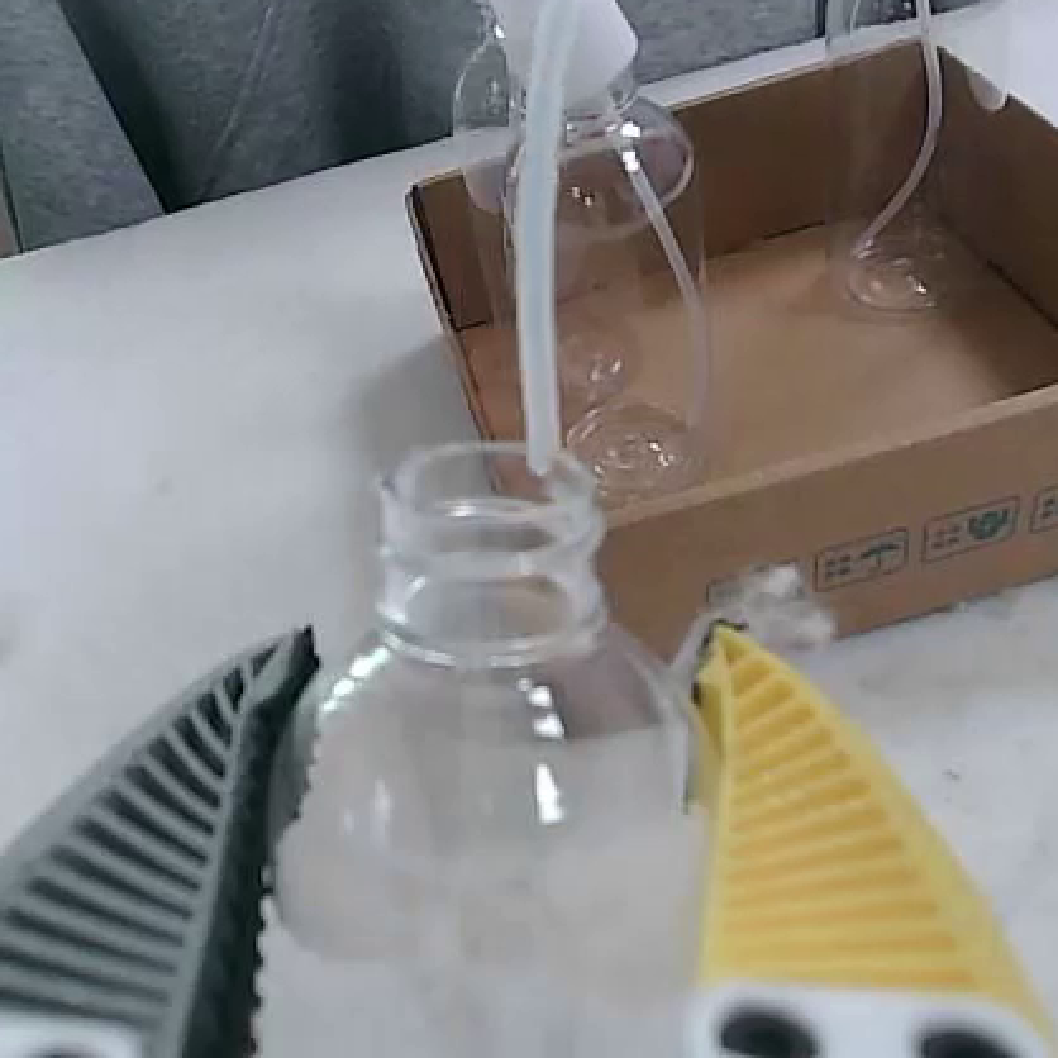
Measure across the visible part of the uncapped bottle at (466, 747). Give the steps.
True span ≈ 4.2 cm
Endpoints: (288, 738), (695, 759)
Span in the image = √((695 - 288)² + (759 - 738)²) = 408 px
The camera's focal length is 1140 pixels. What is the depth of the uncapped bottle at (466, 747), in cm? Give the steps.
Depth = focal length × true span / span in the image = 1140 × 4.2 / 408 = 11.7 cm
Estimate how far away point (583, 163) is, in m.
0.231
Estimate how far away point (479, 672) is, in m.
0.119
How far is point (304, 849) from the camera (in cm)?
11.6
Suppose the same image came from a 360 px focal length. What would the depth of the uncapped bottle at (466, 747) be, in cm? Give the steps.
Depth = focal length × true span / span in the image = 360 × 4.2 / 408 = 3.7 cm
